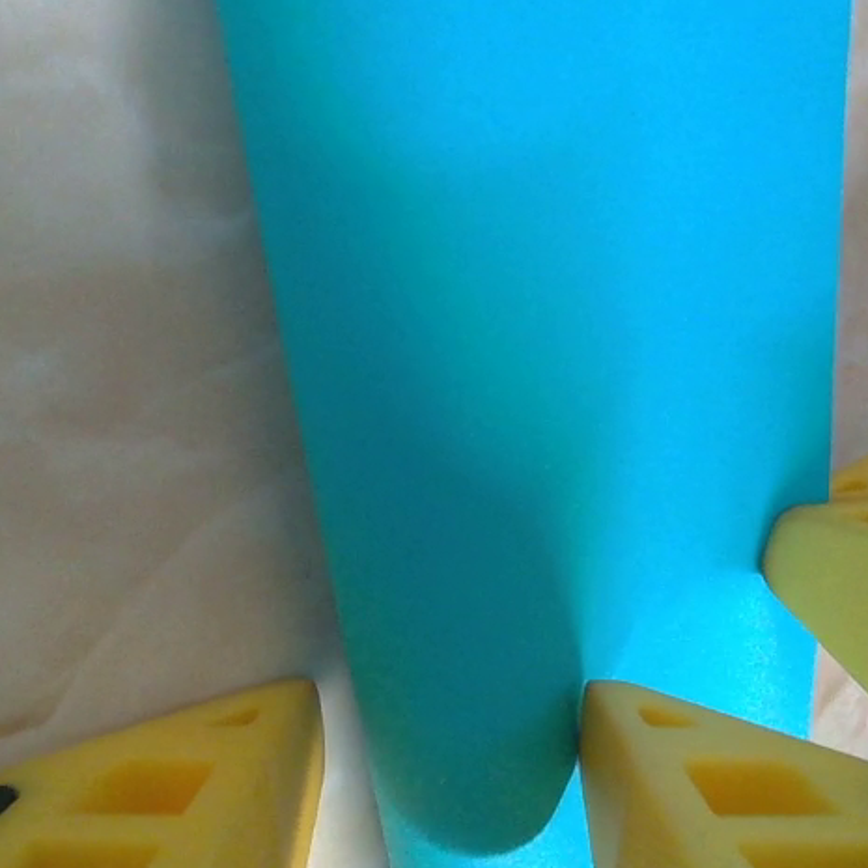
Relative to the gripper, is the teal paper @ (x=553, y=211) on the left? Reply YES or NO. NO
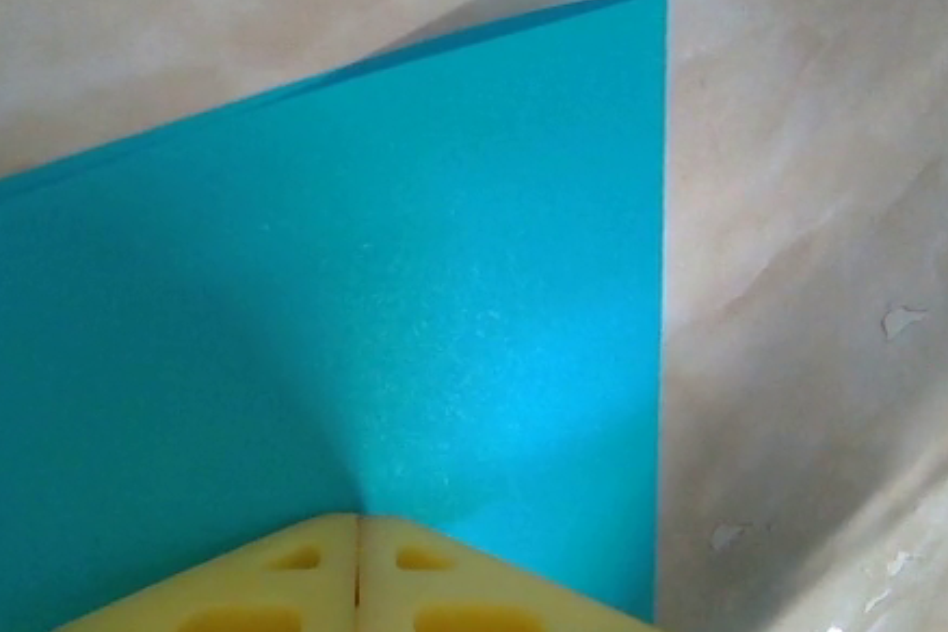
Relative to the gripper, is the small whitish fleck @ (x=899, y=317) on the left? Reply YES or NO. NO
